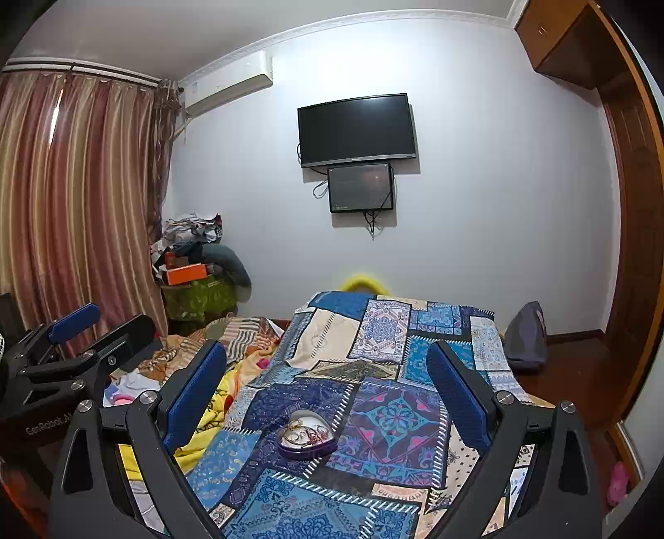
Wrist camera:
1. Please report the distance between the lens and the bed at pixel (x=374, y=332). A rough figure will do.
85cm.
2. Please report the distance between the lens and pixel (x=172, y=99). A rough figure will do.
167cm.
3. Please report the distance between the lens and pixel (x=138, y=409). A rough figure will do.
6cm.
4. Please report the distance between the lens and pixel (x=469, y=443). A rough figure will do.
7cm.
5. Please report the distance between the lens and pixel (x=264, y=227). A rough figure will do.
181cm.
